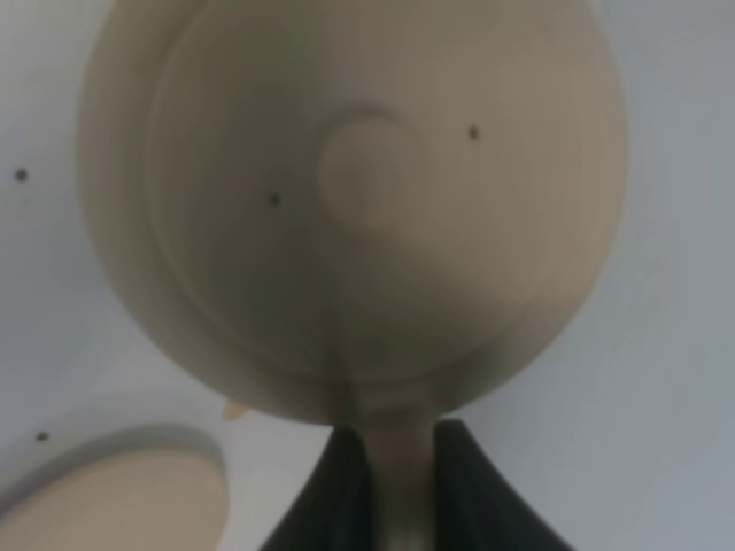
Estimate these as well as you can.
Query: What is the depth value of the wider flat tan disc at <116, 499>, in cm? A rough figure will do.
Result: 25
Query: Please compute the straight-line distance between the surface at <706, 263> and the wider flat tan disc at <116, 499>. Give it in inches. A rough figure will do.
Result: 11
